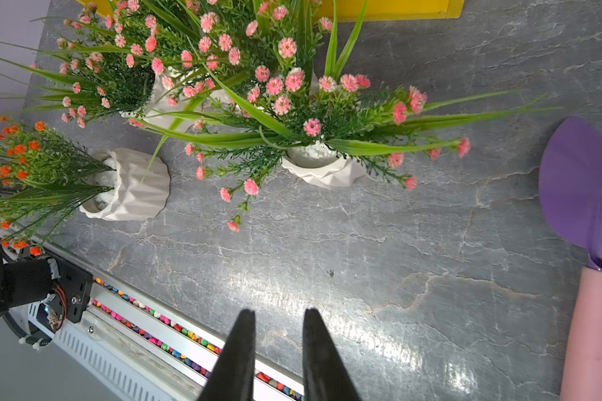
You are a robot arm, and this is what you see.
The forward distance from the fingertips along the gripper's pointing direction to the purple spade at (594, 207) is 0.11 meters.
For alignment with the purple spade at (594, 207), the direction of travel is right.
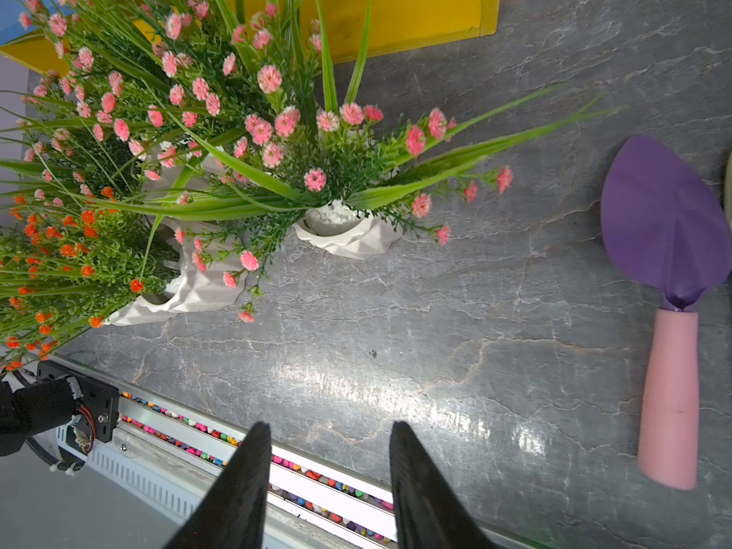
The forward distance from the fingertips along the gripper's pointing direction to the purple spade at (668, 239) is 0.11 meters.
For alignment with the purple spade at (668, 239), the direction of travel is right.
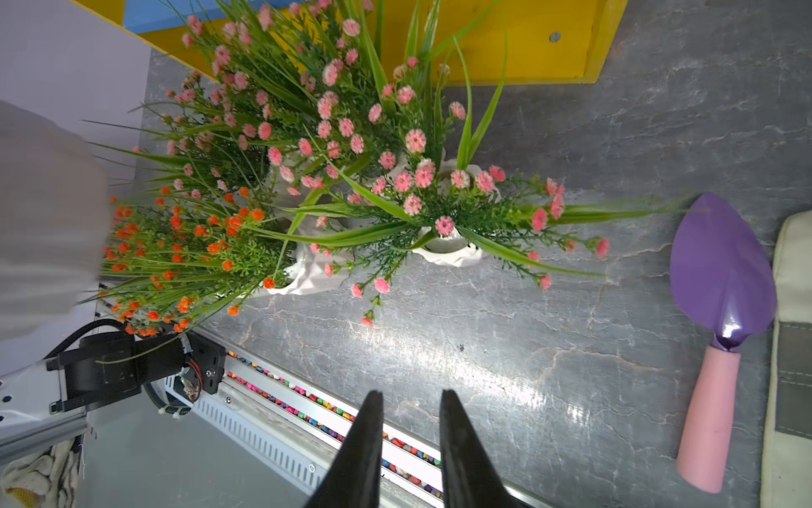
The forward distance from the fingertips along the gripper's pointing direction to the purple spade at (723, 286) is 0.11 meters.
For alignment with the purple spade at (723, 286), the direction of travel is right.
